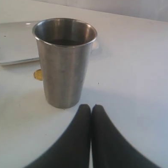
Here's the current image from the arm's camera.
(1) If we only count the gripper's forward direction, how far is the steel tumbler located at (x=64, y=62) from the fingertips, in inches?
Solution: approx. 6.1 inches
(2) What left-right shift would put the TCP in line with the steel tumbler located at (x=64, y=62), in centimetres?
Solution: left: 3.1 centimetres
